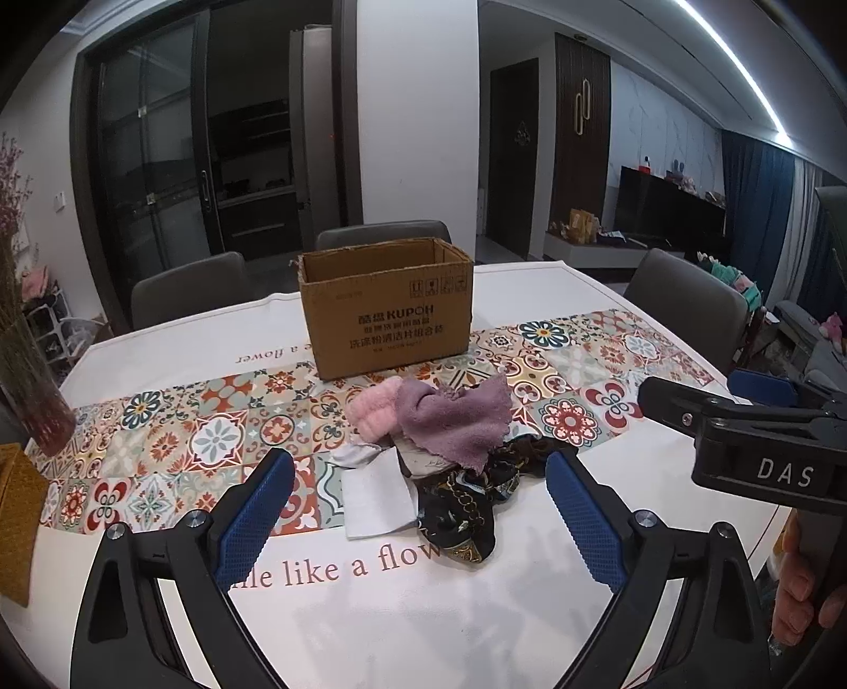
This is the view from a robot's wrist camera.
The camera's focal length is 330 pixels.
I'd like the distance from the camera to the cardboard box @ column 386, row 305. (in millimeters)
413 millimeters
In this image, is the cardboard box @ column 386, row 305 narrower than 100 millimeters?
nope
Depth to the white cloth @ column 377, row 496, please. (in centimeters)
30.4 centimeters
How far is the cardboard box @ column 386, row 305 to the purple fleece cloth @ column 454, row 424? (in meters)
0.181 meters
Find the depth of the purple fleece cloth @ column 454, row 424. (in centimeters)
32.1 centimeters
